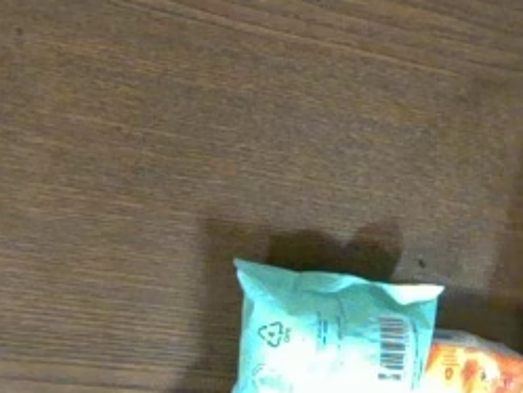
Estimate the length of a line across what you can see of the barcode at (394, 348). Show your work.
Actual size ≈ 2.2 cm
Opposite edges: (394, 318), (394, 379)
Size in pixels = 379 - 318 = 61 px
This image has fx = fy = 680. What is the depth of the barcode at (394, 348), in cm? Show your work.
Depth = focal length · actual size / size in pixels = 680 · 2.2 / 61 = 24.5 cm
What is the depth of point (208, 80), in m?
0.268
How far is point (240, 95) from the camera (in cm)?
27.0
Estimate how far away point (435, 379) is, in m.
0.266
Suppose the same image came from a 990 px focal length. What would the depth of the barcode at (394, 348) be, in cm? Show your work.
Depth = focal length · actual size / size in pixels = 990 · 2.2 / 61 = 35.7 cm
